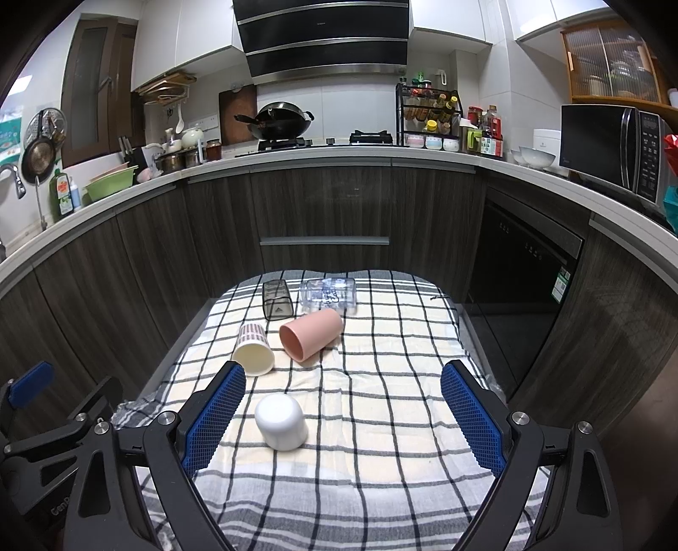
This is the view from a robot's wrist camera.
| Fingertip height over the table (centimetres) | 25.2 |
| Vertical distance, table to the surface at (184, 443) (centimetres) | 28.0 |
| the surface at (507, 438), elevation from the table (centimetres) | 27.9 |
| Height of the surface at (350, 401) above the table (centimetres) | 0.0 |
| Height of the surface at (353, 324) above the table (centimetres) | 0.0 |
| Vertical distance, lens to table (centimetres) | 35.1 |
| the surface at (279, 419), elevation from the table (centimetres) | 6.6 |
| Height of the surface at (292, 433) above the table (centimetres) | 4.2 |
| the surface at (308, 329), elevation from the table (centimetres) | 6.2 |
